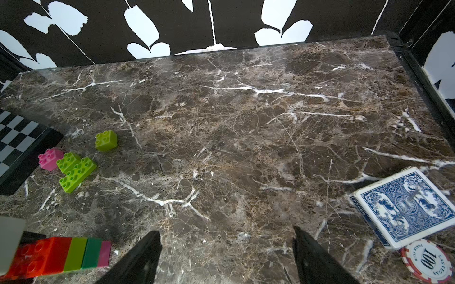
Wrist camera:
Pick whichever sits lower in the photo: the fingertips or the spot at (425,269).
The spot at (425,269)
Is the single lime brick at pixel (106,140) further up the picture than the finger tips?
Yes
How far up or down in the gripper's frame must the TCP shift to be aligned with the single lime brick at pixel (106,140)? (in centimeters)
Down: 4.7 centimeters
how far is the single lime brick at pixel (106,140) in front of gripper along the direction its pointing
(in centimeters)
Roughly 22.9 centimeters
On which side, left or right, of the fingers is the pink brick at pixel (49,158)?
Left
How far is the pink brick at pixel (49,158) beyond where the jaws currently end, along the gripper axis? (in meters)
Roughly 0.215 meters
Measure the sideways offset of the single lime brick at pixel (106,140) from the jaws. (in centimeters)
Left: 24.5 centimeters
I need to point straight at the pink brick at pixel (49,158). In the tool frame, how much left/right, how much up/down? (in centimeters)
Left: 36.3 centimeters, down: 7.8 centimeters
